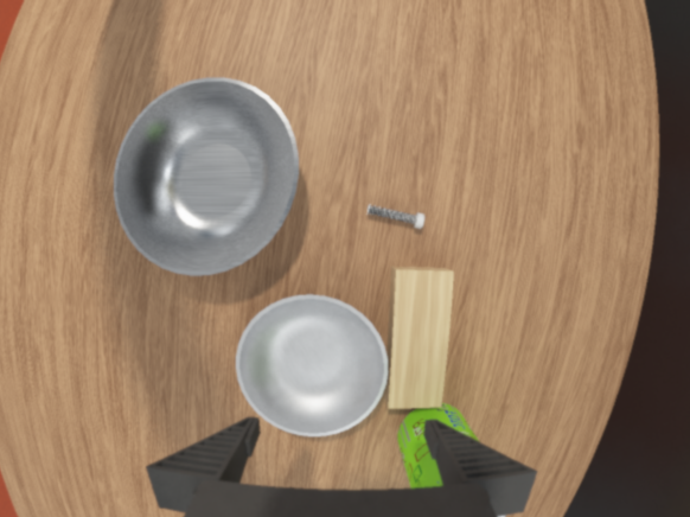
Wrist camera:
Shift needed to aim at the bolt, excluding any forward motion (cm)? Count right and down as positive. (+4.4, -10.7)
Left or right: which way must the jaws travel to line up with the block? right
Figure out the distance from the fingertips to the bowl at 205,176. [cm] 22.7
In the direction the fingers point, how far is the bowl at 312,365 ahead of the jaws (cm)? 12.9
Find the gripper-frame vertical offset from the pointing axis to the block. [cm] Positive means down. -1.5
